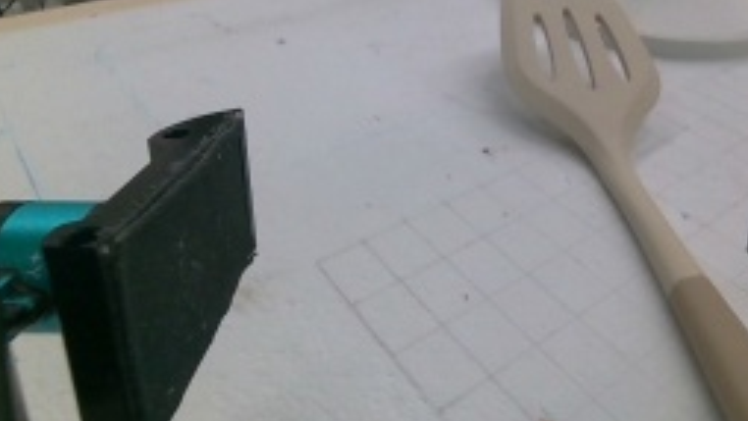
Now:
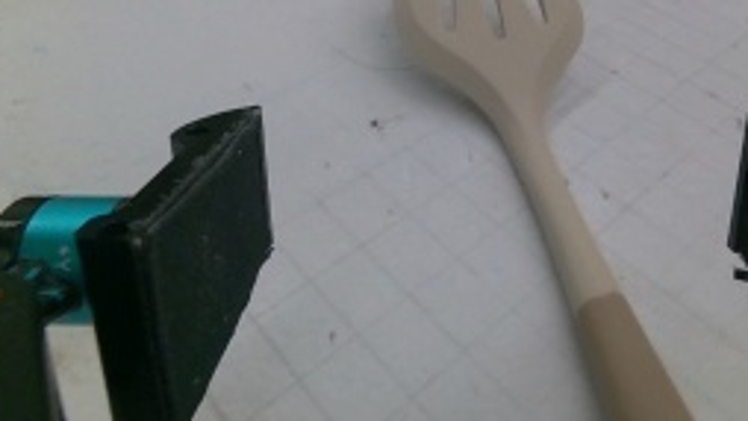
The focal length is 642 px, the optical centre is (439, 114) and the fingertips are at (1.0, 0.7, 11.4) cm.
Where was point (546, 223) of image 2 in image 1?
[638, 229]
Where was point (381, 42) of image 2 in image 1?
[485, 93]
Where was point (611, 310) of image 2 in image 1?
[700, 288]
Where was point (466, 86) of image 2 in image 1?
[564, 125]
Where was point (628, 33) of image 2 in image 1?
[695, 100]
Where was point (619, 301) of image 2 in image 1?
[707, 282]
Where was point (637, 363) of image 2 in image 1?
[726, 326]
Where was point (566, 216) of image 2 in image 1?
[656, 222]
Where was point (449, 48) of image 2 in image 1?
[549, 94]
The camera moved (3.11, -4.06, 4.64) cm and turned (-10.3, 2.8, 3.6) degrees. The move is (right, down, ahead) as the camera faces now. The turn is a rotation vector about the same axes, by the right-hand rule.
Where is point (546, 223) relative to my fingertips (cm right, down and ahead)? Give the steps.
In image 1: (638, 229)
Lens distortion: small
Corrected for the turn = (638, 229) rotated by (10.3, -2.8, -3.6) degrees = (605, 100)
Disparity in y = 100 - 223 = -123 px
Pixels from centre = 100 - 114 = -14 px
Depth = (focal length * move down - pixels from centre * move ahead) / disparity = (642 * (-4.06) - (-14) * 4.64) / (-123) = (-2606.52 - (-64.96)) / (-123) = -2541.56 / (-123) = 20.7 cm
Right of the camera = (x - centre x) * depth / focal length = (546 - 439) * 20.7 / 642 = 3.5 cm
Down from the camera = (y - centre y) * depth / focal length = (223 - 114) * 20.7 / 642 = 3.5 cm
From the fingertips = (right, down, depth) - fingertips = (3.5, 3.5, 20.7) - (1.0, 0.7, 11.4) = (2.5, 2.8, 9.3) cm
Between the fingers? no
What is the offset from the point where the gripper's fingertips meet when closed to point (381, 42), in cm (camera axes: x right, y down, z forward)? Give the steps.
In image 1: (485, 93)
Lens distortion: small
Corrected for the turn = (485, 93) rotated by (10.3, -2.8, -3.6) degrees = (449, -26)
Disparity in x = 449 - 381 = 68 px
Pixels from centre = 449 - 439 = 10 px
Depth = (focal length * move right - pixels from centre * move ahead) / disparity = (642 * 3.11 - 10 * 4.64) / 68 = (1996.62 - 46.4) / 68 = 1950.22 / 68 = 28.7 cm
Right of the camera = (x - centre x) * depth / focal length = (381 - 439) * 28.7 / 642 = -2.6 cm
Down from the camera = (y - centre y) * depth / focal length = (42 - 114) * 28.7 / 642 = -3.2 cm
From the fingertips = (right, down, depth) - fingertips = (-2.6, -3.2, 28.7) - (1.0, 0.7, 11.4) = (-3.6, -3.9, 17.3) cm
Between the fingers? no
